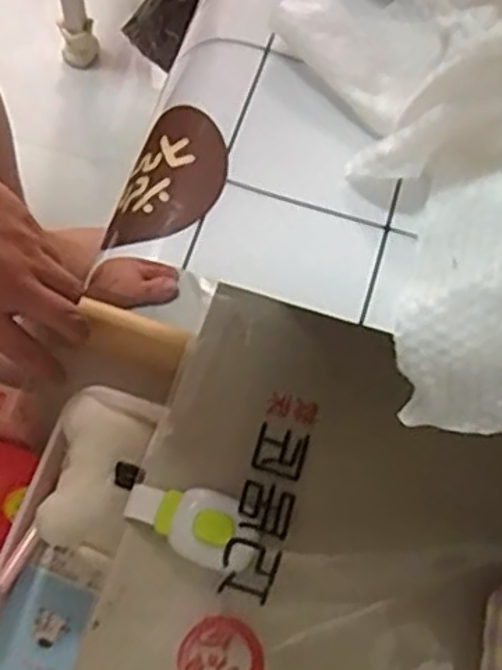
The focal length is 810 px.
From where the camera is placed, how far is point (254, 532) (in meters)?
0.45

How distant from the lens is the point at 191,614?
1.456 ft

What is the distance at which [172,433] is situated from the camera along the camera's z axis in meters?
0.54

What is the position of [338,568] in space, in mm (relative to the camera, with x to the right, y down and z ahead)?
(48, 130, 472)

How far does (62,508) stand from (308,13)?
1.232ft

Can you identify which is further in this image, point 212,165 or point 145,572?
point 145,572

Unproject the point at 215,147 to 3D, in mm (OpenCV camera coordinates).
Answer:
(-10, -54, 227)

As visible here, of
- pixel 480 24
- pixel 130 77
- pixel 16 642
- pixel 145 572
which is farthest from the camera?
pixel 130 77

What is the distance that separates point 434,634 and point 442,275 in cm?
30.9

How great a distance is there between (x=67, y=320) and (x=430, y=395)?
0.34m

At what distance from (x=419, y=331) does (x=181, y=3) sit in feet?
0.95

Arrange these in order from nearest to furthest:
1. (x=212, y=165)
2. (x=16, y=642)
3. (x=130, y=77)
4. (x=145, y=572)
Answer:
1. (x=212, y=165)
2. (x=145, y=572)
3. (x=16, y=642)
4. (x=130, y=77)

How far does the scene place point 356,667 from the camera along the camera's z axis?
17.92 inches

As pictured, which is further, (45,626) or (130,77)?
(130,77)

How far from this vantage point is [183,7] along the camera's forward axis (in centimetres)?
42.0

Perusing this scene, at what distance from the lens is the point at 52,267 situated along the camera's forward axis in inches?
20.28

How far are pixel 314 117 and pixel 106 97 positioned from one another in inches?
43.92

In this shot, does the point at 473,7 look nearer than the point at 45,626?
Yes

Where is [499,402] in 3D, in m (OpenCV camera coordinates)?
(0.064, 0.017, 0.217)

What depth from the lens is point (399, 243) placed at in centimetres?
22.1

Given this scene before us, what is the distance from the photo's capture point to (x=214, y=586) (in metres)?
0.45

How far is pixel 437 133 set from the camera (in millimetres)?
210

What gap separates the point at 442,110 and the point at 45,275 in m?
0.36
